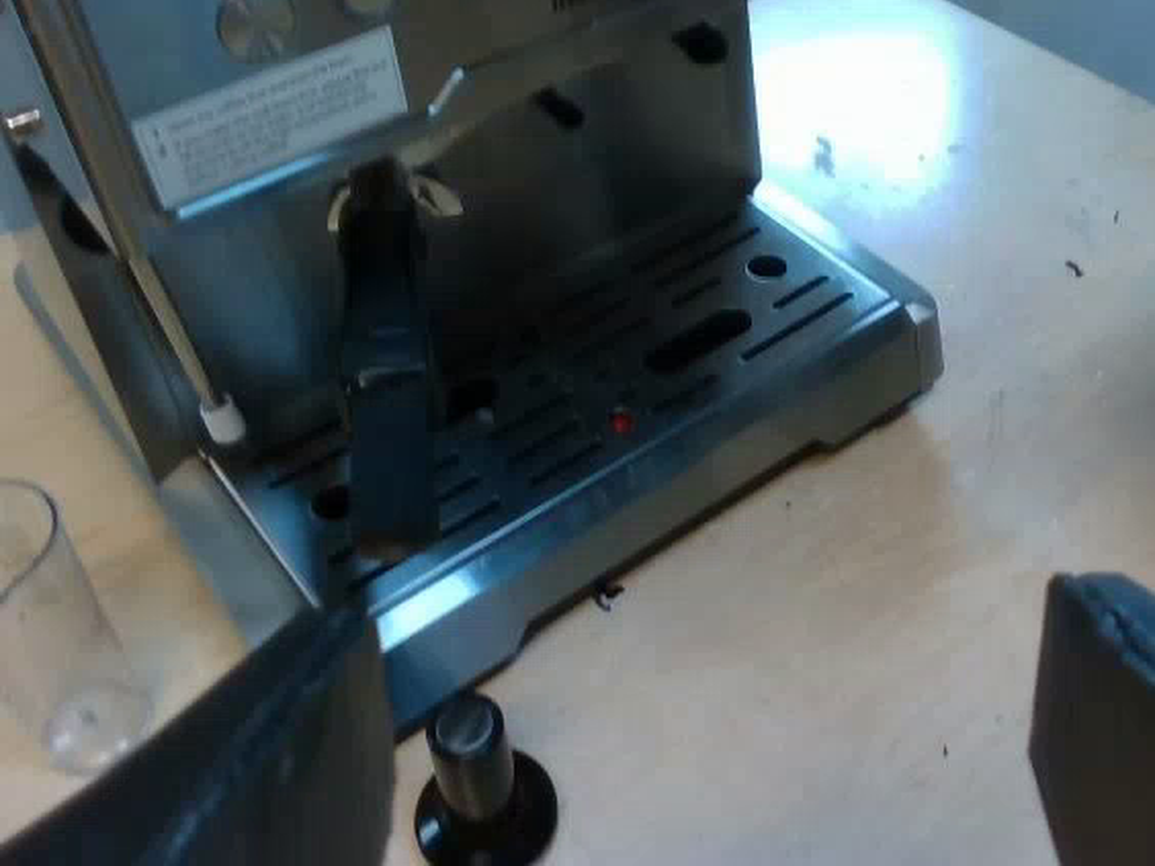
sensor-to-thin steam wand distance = 17.0 inches
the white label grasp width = 1.0 inches
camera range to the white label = 12.2 inches
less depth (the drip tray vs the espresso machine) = the espresso machine
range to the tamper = 15.7 inches
